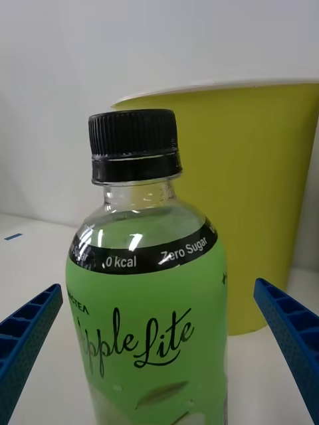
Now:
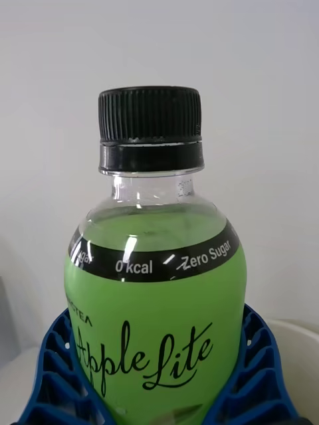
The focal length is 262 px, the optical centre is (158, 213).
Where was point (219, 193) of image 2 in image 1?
out of view
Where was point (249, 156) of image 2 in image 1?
out of view
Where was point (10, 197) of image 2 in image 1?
[15, 13]
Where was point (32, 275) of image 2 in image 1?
[17, 116]
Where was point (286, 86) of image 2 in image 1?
out of view
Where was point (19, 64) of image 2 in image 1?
out of view
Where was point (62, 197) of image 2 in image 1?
[76, 1]
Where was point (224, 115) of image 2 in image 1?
out of view
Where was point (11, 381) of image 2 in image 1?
out of view
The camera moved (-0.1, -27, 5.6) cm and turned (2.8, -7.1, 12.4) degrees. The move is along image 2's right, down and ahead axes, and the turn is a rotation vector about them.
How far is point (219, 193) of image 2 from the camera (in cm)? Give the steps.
Match in image 1: out of view, so can't triangulate
Depth by eye ≈ 24.6 cm
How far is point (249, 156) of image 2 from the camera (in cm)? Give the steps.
Match in image 1: out of view, so can't triangulate
Depth by eye ≈ 21.7 cm
